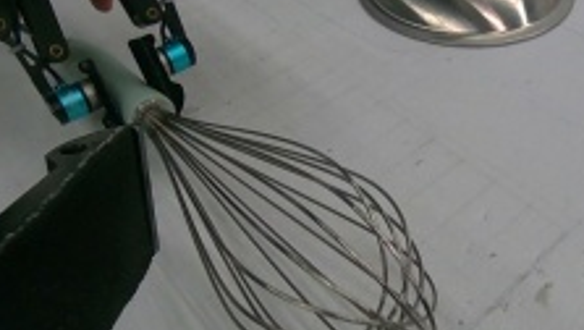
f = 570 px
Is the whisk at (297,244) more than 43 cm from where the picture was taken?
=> nope
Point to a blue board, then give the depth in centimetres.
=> I'd need a view that shows the blue board, and this one doesn't.
